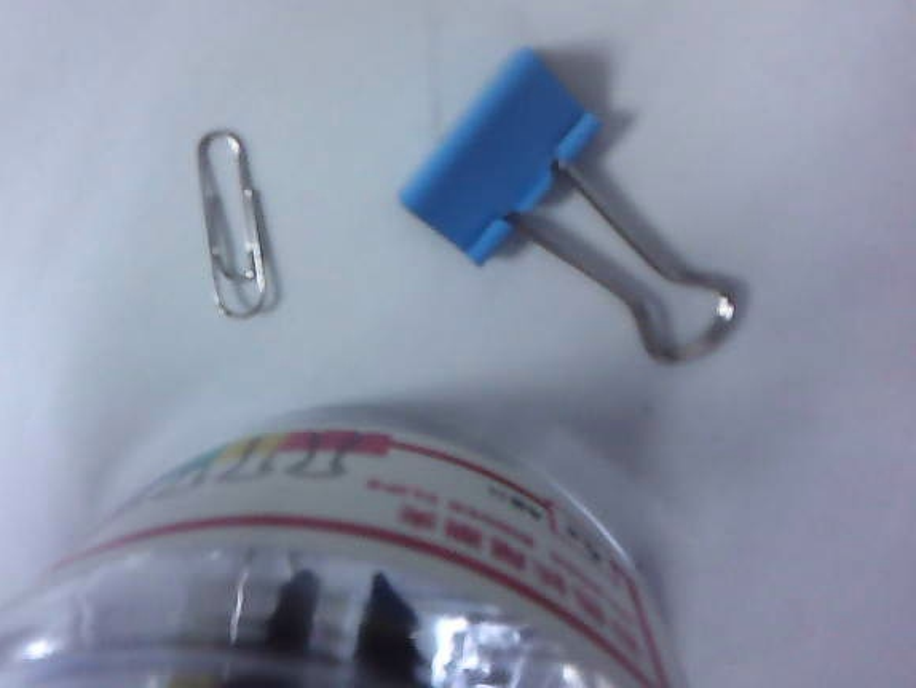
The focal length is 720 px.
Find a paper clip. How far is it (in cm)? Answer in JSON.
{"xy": [233, 224], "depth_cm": 11.0}
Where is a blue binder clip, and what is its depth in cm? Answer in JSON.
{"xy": [509, 154], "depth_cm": 9.7}
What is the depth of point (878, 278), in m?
0.101
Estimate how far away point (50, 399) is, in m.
0.118
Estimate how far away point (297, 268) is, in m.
0.110
